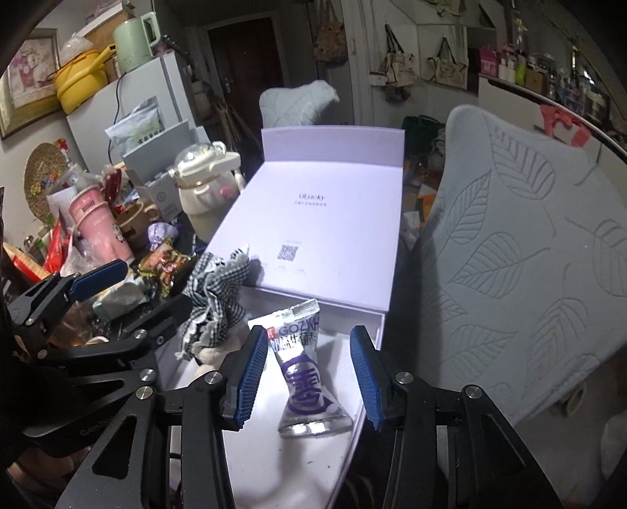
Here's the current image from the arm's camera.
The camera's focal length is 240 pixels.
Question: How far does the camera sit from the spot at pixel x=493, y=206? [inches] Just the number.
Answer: 10.7

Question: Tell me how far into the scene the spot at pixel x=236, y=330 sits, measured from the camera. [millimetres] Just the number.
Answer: 227

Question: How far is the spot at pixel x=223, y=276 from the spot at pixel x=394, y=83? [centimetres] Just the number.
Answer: 184.6

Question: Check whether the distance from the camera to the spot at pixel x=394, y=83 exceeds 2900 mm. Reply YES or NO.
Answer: NO

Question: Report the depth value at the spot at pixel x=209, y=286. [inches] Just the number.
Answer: 8.1

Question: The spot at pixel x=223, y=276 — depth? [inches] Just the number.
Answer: 8.4

